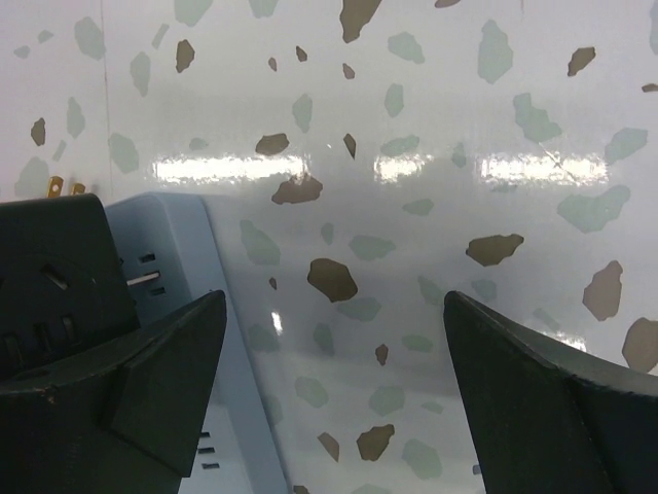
Distance of pixel (x=74, y=97) relative to pixel (x=330, y=102)? (Unit: millimetres)
=> 118
how far between pixel (x=319, y=406) and pixel (x=155, y=357)
(Unit: millimetres)
=> 93
Along the viewing direction, how far away is pixel (x=155, y=357)? (Unit: millimetres)
=> 95
Length of the straight line joining pixel (x=450, y=122) and pixel (x=468, y=43)? (Unit: millimetres)
=> 27
